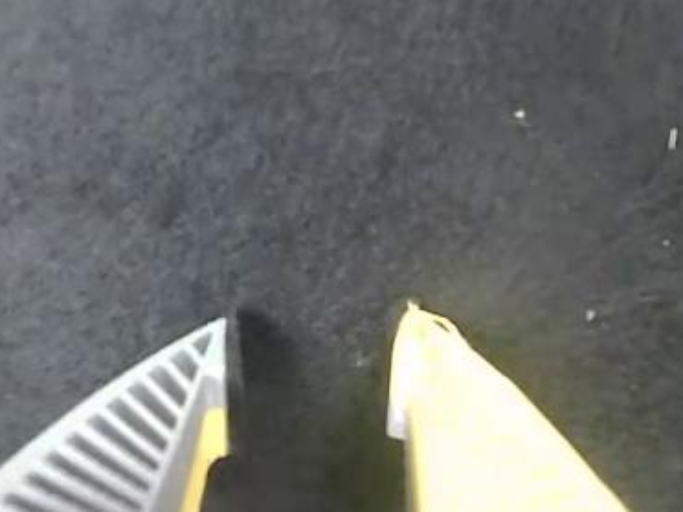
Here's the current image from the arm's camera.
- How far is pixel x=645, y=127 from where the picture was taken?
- Approximately 15 centimeters
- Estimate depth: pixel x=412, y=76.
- Approximately 14 centimeters
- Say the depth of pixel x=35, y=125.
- Approximately 15 centimeters
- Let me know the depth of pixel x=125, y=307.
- Approximately 16 centimeters
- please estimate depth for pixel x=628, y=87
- Approximately 15 centimeters
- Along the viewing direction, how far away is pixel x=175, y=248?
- Approximately 15 centimeters
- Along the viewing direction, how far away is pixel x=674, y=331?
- Approximately 16 centimeters
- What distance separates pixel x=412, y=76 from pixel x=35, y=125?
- Approximately 7 centimeters
